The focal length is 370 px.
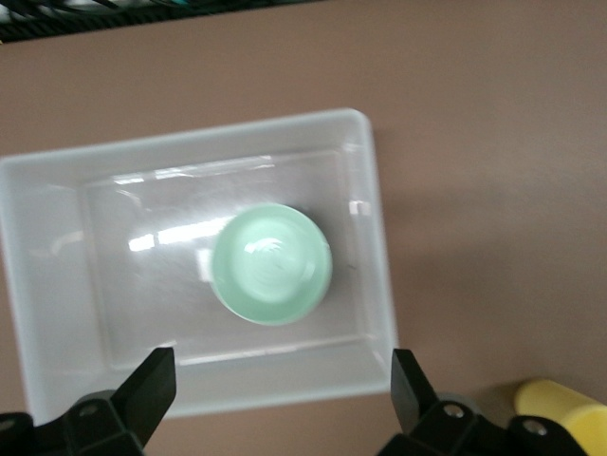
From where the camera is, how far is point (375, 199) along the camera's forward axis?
306mm

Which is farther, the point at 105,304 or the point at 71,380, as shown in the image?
the point at 105,304

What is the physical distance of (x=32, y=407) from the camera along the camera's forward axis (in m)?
0.315

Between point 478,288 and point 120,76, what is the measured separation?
0.460 m

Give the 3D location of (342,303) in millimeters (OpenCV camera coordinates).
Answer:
(41, 80, 411)

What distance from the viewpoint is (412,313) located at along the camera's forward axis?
409 mm

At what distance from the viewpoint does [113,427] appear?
0.099 m

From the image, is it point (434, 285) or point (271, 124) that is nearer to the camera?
point (271, 124)

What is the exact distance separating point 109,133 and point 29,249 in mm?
148

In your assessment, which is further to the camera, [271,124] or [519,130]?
[519,130]

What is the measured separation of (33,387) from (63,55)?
0.341 meters

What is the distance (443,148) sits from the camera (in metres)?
0.403

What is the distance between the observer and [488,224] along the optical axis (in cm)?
40.5

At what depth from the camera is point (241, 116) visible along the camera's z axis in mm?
402

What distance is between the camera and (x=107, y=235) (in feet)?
1.329

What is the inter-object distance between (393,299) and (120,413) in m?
0.334

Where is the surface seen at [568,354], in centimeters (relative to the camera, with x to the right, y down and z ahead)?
(29.5, 13.8, 41.0)
